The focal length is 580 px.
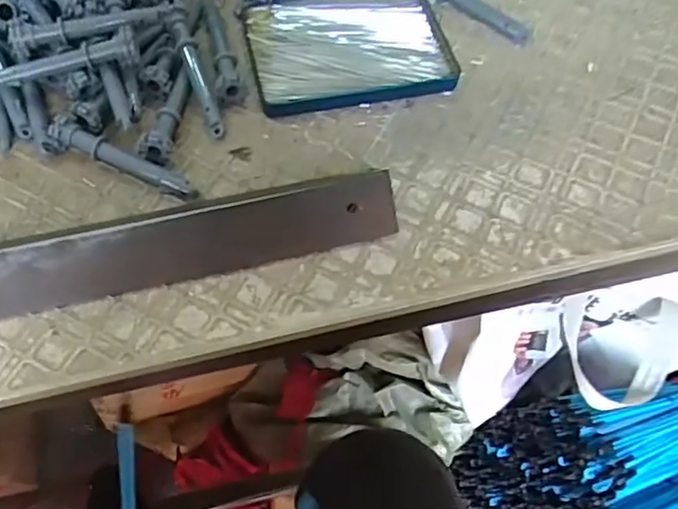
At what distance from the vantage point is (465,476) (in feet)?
2.996

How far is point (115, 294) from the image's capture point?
0.299 metres

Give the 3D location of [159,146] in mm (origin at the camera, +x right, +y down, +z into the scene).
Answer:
(-105, -62, 331)

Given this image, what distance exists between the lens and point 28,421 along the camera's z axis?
85.6 centimetres

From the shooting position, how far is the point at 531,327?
0.754m

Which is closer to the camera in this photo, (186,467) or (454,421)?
(454,421)

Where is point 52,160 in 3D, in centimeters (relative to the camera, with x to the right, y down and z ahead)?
(-17.4, -5.7, 33.7)

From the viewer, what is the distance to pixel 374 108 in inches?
15.17

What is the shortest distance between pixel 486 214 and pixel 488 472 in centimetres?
61.1

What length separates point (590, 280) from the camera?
38.4 centimetres

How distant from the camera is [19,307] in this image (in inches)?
11.25

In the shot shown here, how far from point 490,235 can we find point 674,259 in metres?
0.118

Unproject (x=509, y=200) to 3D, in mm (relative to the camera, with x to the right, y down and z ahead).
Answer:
(96, -30, 360)

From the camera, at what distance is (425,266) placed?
1.084ft

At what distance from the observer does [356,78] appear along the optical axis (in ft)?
1.306

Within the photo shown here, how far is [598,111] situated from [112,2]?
316mm

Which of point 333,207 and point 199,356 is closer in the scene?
point 199,356

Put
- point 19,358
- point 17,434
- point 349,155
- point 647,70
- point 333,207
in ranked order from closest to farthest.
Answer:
point 19,358 → point 333,207 → point 349,155 → point 647,70 → point 17,434

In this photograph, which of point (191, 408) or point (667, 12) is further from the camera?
point (191, 408)

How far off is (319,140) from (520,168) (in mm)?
120

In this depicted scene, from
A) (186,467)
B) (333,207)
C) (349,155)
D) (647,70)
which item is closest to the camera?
(333,207)

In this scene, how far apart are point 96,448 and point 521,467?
2.248 feet

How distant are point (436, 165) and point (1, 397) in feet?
0.900
